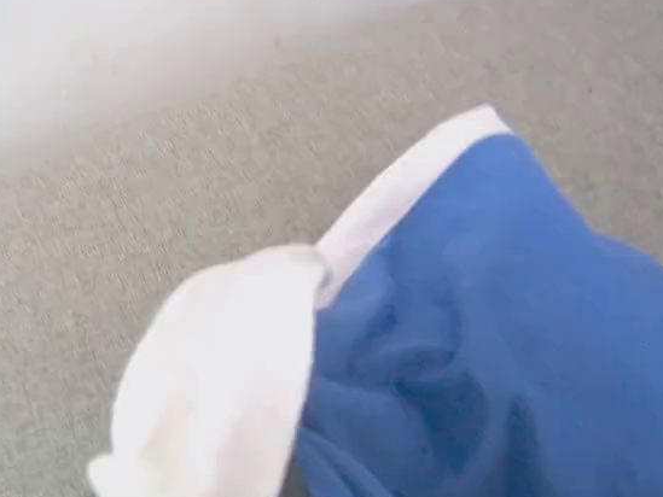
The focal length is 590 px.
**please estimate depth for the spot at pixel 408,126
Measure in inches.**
Approximately 10.6 inches.

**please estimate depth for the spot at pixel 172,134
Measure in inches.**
Approximately 10.6 inches.

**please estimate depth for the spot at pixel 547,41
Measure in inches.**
Approximately 12.1 inches.

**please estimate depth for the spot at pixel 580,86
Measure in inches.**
Approximately 11.3 inches.

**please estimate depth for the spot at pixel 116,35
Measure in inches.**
Approximately 13.8 inches.

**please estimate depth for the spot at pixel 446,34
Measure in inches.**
Approximately 12.3 inches.

